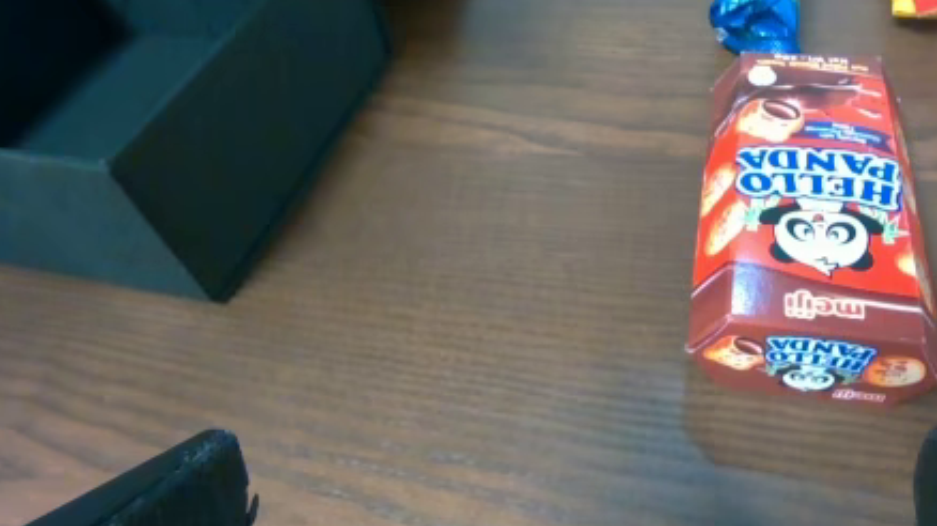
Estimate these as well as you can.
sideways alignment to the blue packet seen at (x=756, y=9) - 88 mm to the right
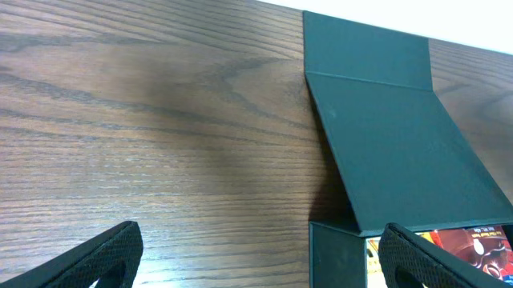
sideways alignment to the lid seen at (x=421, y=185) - 154 mm to the right
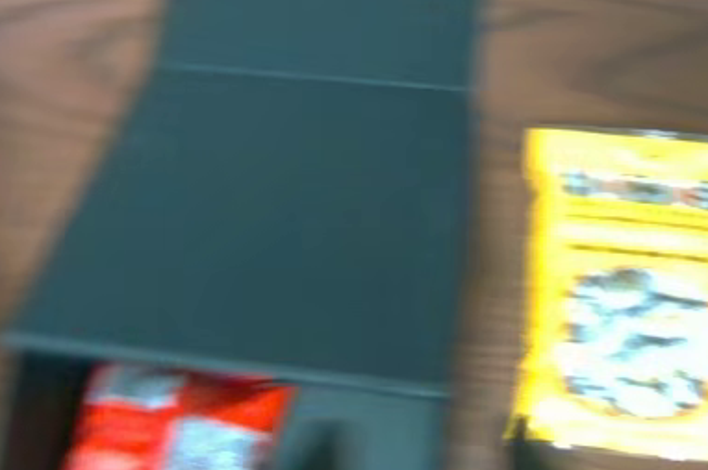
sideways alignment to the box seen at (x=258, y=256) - 80 mm to the left
